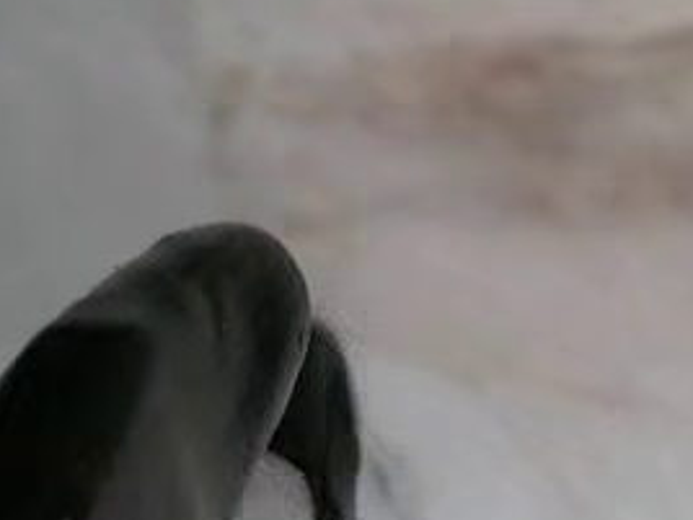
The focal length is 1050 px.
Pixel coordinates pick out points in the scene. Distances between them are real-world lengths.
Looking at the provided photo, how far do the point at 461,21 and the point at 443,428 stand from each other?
10.11 inches

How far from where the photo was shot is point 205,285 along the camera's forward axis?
8.7 centimetres

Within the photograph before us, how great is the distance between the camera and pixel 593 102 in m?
0.647

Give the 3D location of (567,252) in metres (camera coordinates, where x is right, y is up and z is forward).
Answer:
(0.139, 0.005, 0.647)

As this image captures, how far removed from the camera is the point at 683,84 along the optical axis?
0.639 metres

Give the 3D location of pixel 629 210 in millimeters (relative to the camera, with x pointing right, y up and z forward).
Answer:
(178, 31, 642)

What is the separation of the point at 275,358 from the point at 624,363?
0.575m

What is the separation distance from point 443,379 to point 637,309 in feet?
0.422

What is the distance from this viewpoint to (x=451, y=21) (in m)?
0.661

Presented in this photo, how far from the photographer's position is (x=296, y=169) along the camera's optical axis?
67.3 cm

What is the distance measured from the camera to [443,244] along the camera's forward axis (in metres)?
0.658

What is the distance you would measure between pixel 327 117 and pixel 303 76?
31 mm

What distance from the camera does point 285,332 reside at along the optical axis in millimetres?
101

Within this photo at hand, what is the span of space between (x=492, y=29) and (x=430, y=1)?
0.044 metres

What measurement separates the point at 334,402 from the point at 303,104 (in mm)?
189

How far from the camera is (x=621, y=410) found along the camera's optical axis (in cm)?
64.0

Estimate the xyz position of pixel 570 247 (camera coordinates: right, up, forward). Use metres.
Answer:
(0.141, 0.008, 0.647)

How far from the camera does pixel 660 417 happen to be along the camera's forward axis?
637 millimetres
